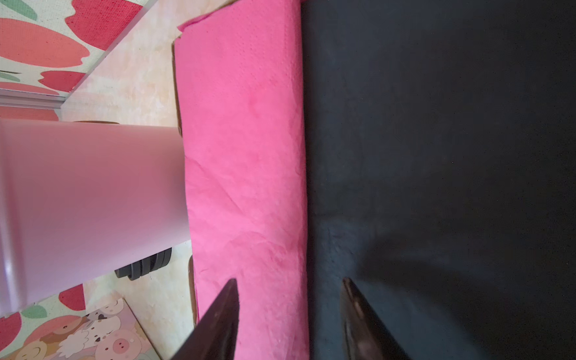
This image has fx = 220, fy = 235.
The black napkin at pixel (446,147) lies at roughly eight centimetres from the camera.
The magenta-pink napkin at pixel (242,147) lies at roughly twelve centimetres from the camera.
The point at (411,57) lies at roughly eight centimetres from the camera.
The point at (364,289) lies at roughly ten centimetres from the camera.
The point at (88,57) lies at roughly forty-three centimetres from the camera.
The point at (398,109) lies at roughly eight centimetres from the camera.
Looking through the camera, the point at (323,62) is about ten centimetres away.
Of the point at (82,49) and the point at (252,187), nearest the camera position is the point at (252,187).
